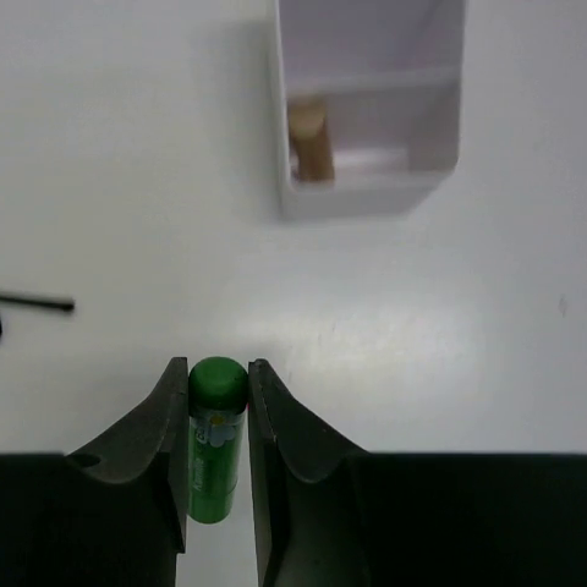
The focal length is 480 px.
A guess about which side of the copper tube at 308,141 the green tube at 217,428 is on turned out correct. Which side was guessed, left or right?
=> Left
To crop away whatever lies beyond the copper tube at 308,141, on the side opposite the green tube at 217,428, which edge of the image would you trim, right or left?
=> Right
